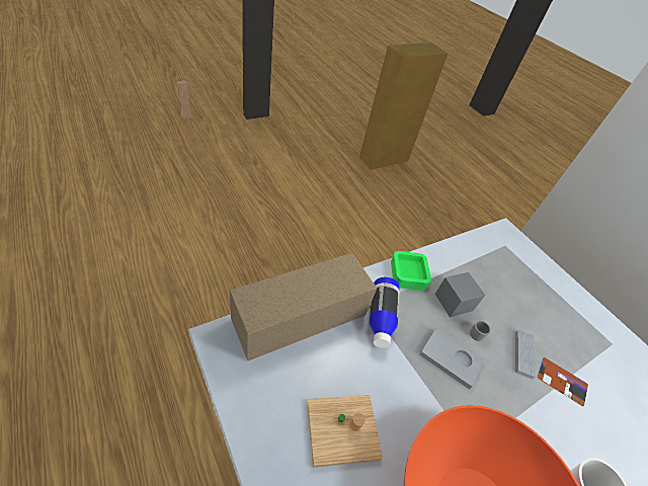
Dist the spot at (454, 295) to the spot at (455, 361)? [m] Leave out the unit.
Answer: 0.128
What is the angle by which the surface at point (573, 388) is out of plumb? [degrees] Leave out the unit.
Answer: 90
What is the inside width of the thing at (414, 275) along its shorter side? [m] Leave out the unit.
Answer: 0.058
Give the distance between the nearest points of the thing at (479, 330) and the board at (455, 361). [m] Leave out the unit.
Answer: 0.036
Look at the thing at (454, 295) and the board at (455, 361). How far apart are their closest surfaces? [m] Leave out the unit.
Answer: 0.051
